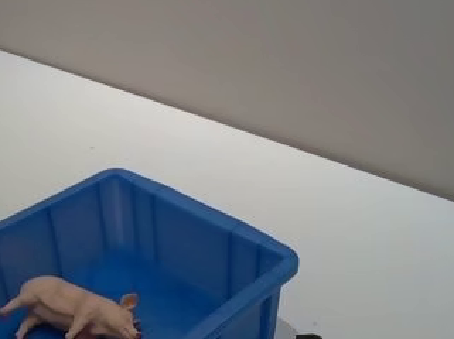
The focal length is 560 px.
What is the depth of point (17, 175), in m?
0.594
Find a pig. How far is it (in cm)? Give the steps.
Location: (55, 302)
Opposite edges: (2, 306), (141, 337)
Size in pixels = sqrt((141 - 2)**2 + (337 - 306)**2) = 142 px
Real size ~ 9.7 cm
Distance from the camera = focal length * real size / size in pixels = 560 * 9.7 / 142 = 38.3 cm
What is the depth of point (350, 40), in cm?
52.2
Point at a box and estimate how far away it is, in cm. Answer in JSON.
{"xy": [118, 235], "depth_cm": 46.1}
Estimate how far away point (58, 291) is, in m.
0.379
